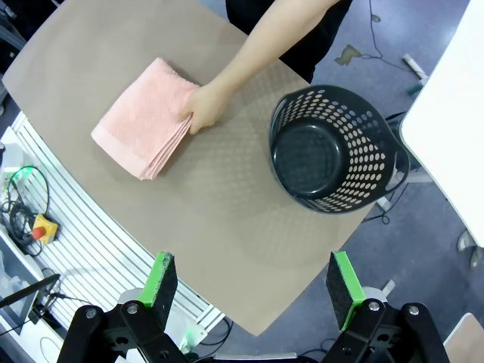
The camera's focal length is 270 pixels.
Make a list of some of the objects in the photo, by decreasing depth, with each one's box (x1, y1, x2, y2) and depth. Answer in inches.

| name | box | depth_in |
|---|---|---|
| white table | [2, 113, 225, 361] | 30.9 |
| white table | [401, 0, 484, 262] | 27.0 |
| black plastic basket | [269, 85, 409, 214] | 26.2 |

